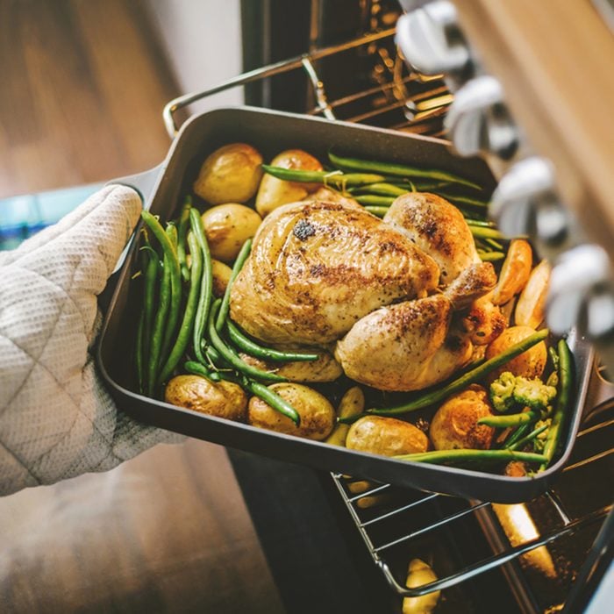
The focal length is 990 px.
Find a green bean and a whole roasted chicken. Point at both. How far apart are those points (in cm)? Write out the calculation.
Green bean: at (463, 378), depth ≈ 69.6 cm
Whole roasted chicken: at (365, 288), depth ≈ 66.7 cm
Offset in the image plane ≈ 9.5 cm
Depth offset = 69.6 - 66.7 = 2.9 cm
Straight-line distance = √(offset in the image plane² + depth offset²) = √(9.5² + 2.9²) = 9.9 cm
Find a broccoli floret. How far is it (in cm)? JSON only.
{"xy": [520, 393], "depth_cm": 67.7}
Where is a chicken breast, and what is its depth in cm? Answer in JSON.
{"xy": [324, 273], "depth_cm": 67.5}
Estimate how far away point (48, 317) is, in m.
0.658
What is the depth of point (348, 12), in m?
0.873
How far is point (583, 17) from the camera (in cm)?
47.7
